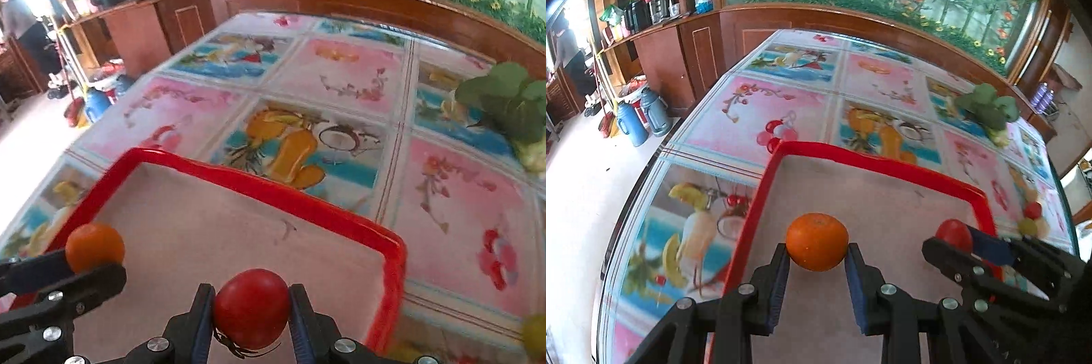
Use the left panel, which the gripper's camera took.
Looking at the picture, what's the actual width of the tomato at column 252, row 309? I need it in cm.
~3.0 cm
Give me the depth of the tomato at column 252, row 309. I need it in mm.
~103 mm
